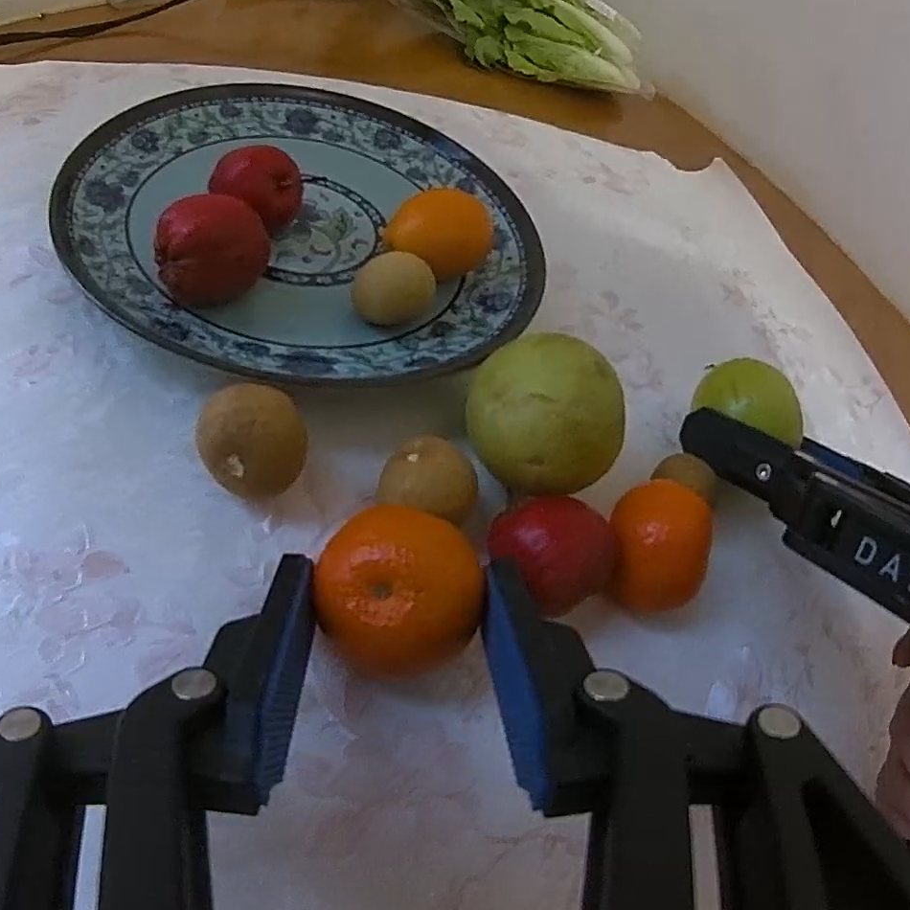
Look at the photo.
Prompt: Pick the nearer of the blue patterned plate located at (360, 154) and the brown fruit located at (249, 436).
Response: brown fruit

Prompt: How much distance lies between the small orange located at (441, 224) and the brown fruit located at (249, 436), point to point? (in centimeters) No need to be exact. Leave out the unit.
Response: 10

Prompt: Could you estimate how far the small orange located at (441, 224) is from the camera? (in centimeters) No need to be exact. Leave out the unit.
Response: 18

